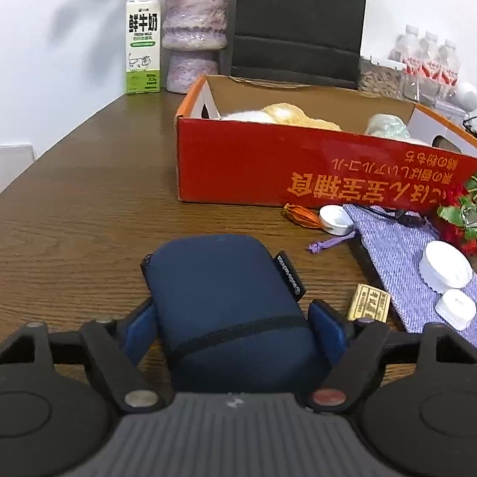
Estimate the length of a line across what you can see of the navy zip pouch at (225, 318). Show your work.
Physical size ≈ 6.1 cm
Opposite edges: (159, 335), (296, 301)
Size in the image = sqrt((296 - 159)^2 + (335 - 301)^2) = 141 px
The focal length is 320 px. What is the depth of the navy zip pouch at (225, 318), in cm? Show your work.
Distance from the camera = focal length * physical size / size in the image = 320 * 6.1 / 141 = 13.8 cm
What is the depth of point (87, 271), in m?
0.189
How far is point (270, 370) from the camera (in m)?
0.110
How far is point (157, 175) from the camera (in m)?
0.300
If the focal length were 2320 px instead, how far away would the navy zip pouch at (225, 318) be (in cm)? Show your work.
Distance from the camera = focal length * physical size / size in the image = 2320 * 6.1 / 141 = 100.4 cm
